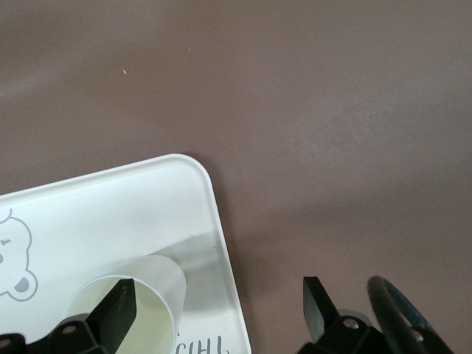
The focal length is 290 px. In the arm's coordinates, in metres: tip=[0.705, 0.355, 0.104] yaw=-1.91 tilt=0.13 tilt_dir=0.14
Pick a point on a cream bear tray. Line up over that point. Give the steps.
Cream bear tray: pixel (110, 214)
Where the gripper would land: (231, 241)
Error right in the picture ≈ -0.114 m
Error up in the picture ≈ 0.026 m
Picture right, in the arm's axes = (cos(yaw), sin(yaw)) = (cos(-1.91), sin(-1.91)) = (-0.333, -0.943)
Picture up, in the arm's axes = (-sin(yaw), cos(yaw)) = (0.943, -0.333)
Move = error right × picture right + error up × picture up = -0.114 × (-0.333, -0.943) + 0.026 × (0.943, -0.333) = (0.062, 0.099) m
Goal = tip + move = (0.705, 0.355) + (0.062, 0.099) = (0.767, 0.454) m
Length of the move = √(0.062² + 0.099²) = 0.117 m
Lined up before the move (within 0.02 m)? 0.117 ≥ 0.02, so no
